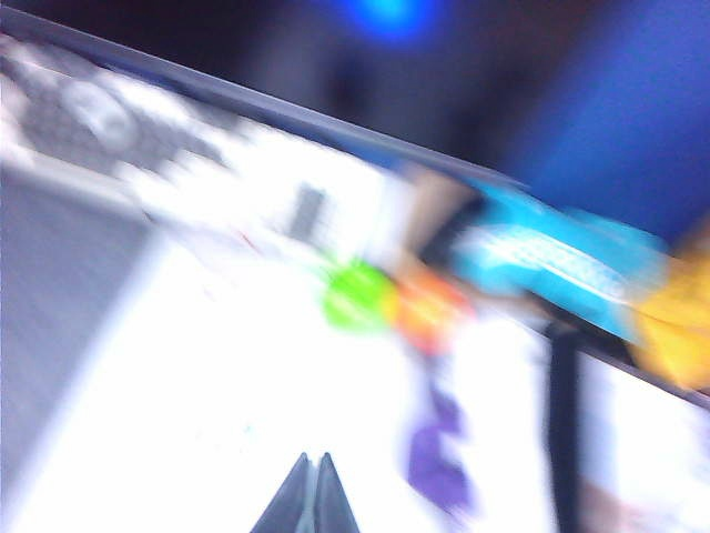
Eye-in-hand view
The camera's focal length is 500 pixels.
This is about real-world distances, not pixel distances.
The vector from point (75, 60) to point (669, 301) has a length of 0.735 metres.
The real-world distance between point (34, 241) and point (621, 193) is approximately 0.636 metres.
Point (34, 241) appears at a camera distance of 0.510 metres.
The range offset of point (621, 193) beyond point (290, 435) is 0.109 metres.
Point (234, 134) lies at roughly 0.589 metres from the camera.
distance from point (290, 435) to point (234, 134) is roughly 0.342 metres
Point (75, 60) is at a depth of 0.611 metres.
